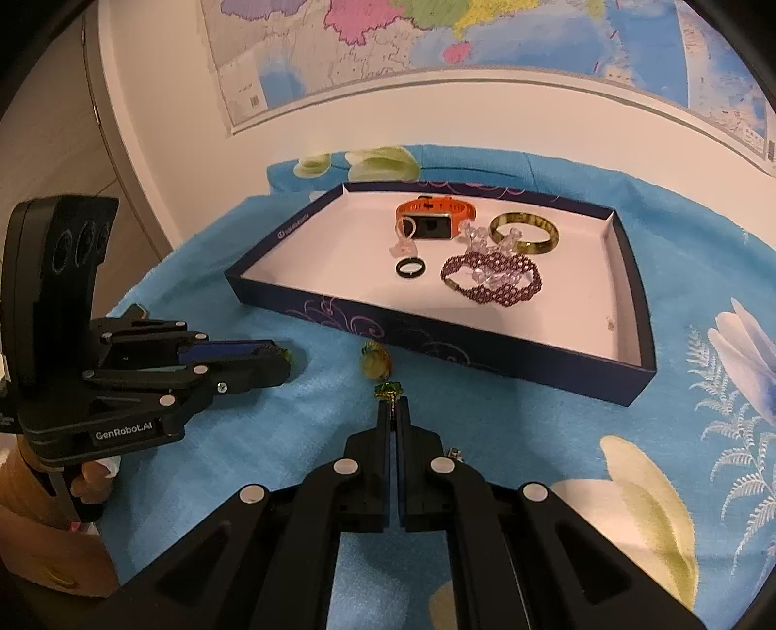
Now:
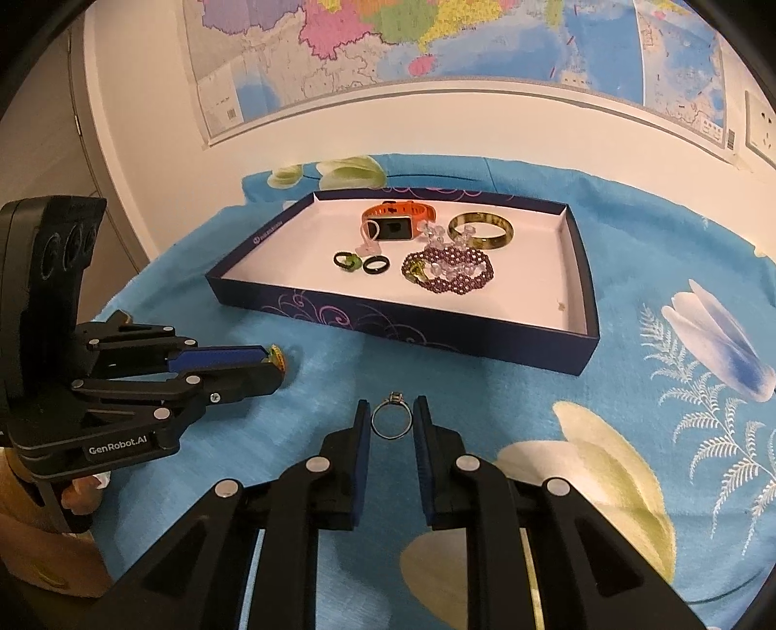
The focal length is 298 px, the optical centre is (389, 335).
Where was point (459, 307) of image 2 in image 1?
[501, 326]
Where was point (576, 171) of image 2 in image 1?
[621, 172]
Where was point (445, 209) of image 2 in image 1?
[486, 208]
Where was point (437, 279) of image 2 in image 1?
[480, 287]
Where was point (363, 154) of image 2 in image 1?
[394, 145]
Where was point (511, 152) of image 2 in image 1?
[553, 148]
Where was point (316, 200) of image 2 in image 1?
[346, 192]
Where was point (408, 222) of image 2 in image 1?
[446, 220]
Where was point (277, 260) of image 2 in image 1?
[302, 258]
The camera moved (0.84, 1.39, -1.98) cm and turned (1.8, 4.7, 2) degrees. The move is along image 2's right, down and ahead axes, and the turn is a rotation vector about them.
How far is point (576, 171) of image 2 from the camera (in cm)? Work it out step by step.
Match in image 1: (621, 172)
Lens distortion: too large to triangulate
Estimated depth ≈ 26.9 cm
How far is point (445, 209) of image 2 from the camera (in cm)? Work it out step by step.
Match in image 1: (486, 208)
Lens distortion: too large to triangulate
Estimated depth ≈ 28.7 cm
